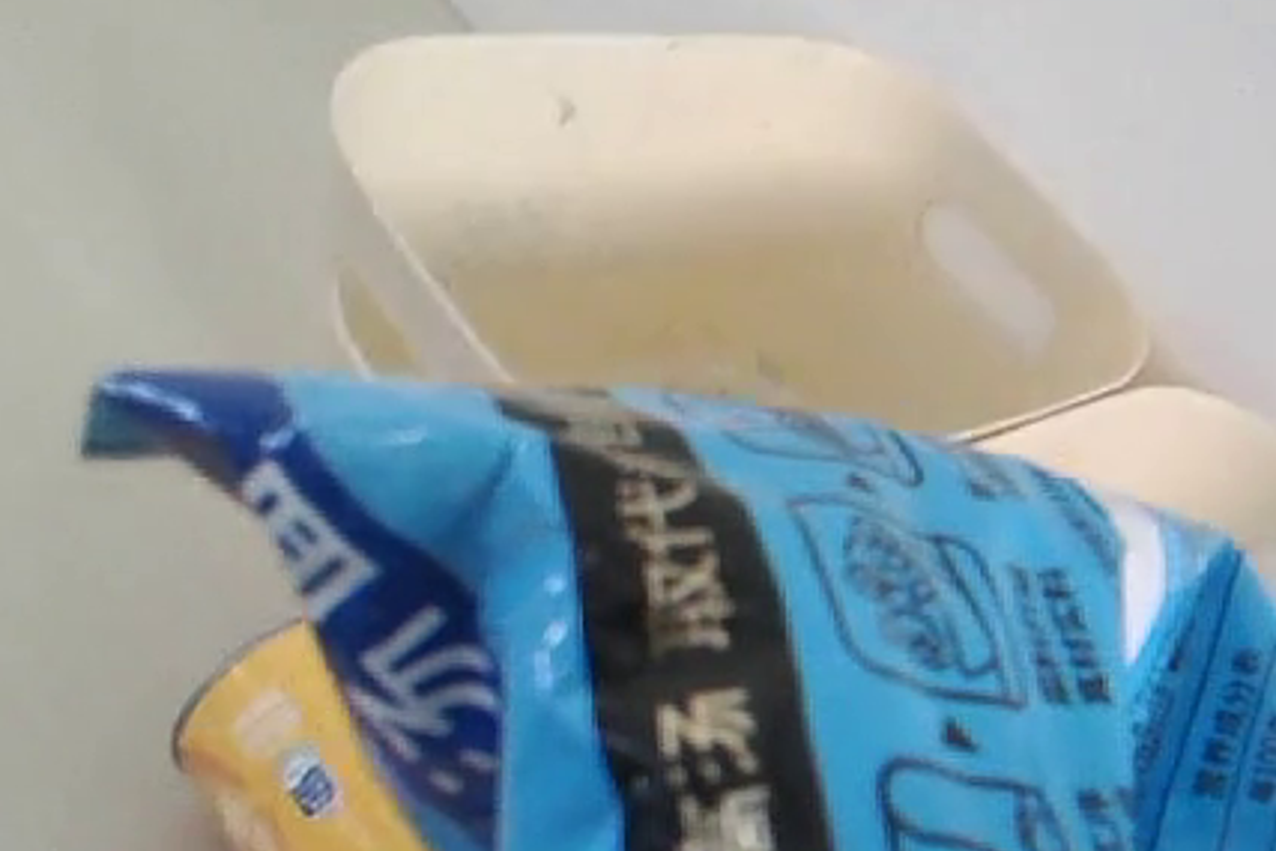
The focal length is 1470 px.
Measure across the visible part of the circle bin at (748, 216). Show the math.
Real size: about 25.5 cm
Edges: (339, 178), (1103, 260)
Apparent size = sqrt((1103 - 339)^2 + (260 - 178)^2) = 768 px
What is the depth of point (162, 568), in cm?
45.7
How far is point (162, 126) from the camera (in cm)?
59.0
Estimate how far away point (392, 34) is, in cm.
69.8
